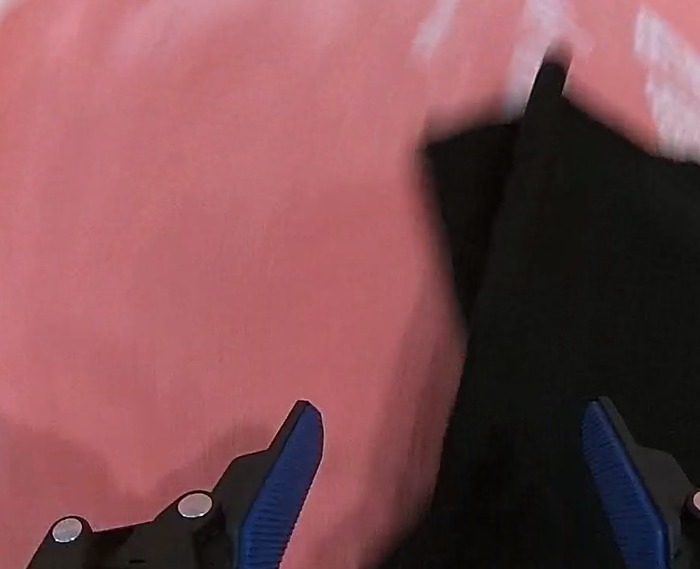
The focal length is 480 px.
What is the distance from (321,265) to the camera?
6.78 inches

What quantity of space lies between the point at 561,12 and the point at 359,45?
0.144m

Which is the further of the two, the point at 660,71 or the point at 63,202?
the point at 660,71

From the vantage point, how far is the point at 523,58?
220mm

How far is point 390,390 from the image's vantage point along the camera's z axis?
160 mm

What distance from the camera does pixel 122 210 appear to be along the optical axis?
17.4cm

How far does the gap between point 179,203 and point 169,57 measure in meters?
0.086

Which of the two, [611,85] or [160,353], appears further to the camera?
[611,85]

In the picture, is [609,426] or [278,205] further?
[278,205]

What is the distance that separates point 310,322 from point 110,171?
0.107 meters

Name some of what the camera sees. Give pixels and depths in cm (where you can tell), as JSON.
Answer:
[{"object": "black garment", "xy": [607, 387]}, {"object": "pink cover", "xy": [144, 233], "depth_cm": 17.2}]

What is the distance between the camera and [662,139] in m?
0.221

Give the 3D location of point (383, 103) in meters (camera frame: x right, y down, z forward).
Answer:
(0.012, -0.079, 0.200)

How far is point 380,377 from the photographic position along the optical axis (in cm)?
16.1

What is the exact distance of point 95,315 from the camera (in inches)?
6.33

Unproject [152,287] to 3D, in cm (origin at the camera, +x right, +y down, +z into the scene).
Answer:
(-7.4, 0.1, 16.6)

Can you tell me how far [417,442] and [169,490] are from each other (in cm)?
8.9

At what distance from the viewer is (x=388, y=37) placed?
0.711 ft
